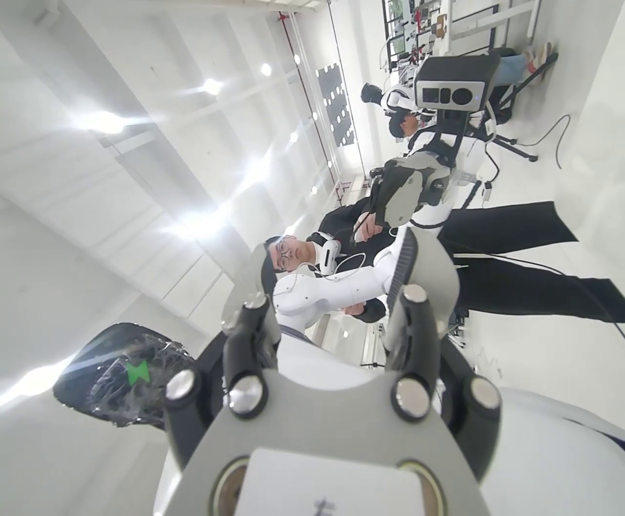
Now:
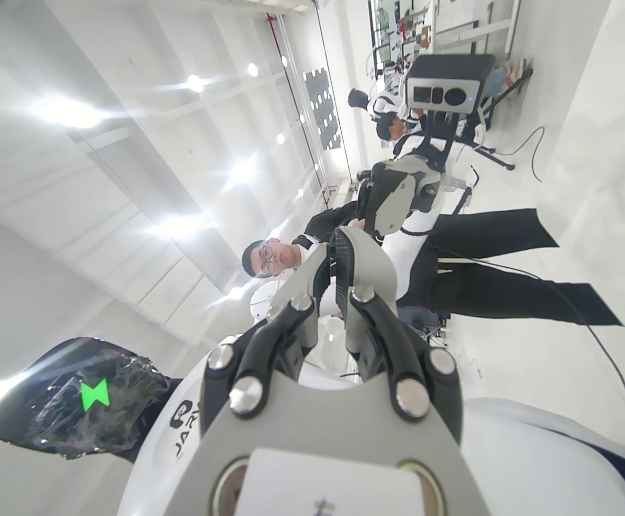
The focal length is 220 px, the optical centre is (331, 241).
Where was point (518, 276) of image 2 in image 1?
[539, 271]
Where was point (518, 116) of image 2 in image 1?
[541, 104]
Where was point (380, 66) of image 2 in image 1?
[394, 58]
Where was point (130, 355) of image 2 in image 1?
[165, 340]
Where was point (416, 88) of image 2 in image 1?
[424, 89]
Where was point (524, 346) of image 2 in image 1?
[547, 345]
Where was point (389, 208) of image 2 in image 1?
[398, 202]
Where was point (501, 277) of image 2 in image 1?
[520, 273]
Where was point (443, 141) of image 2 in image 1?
[453, 137]
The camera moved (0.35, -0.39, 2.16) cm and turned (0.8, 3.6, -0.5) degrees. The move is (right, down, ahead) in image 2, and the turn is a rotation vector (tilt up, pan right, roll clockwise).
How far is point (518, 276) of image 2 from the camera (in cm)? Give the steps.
Match in image 1: (539, 271)
Lens distortion: small
With the camera's turn undone = (539, 271) rotated by (-0.8, -3.6, 0.5) degrees = (514, 274)
Disparity in x = 514 - 518 = -4 px, too small to triangulate
Depth: about 70.4 cm
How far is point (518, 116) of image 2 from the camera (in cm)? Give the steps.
Match in image 1: (541, 104)
Lens distortion: small
With the camera's turn undone = (541, 104) rotated by (-0.8, -3.6, 0.5) degrees = (516, 117)
Disparity in x = 516 - 518 = -2 px, too small to triangulate
Depth: about 188.3 cm
